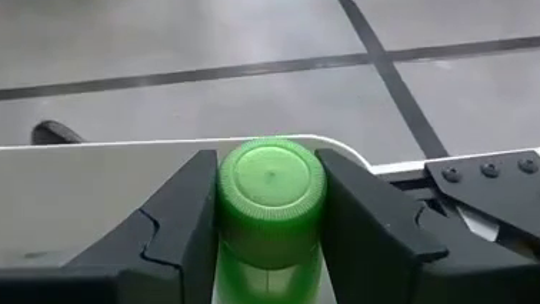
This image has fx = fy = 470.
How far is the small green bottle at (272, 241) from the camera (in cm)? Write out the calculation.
Real size ≈ 1.9 cm
Edge pixels: (221, 240), (317, 243)
Size in the image = sqrt((317 - 221)^2 + (243 - 240)^2) = 96 px
Distance = focal length * real size / size in the image = 470 * 1.9 / 96 = 9.3 cm
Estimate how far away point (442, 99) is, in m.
1.665
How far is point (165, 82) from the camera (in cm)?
182.0
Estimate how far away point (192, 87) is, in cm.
177.9
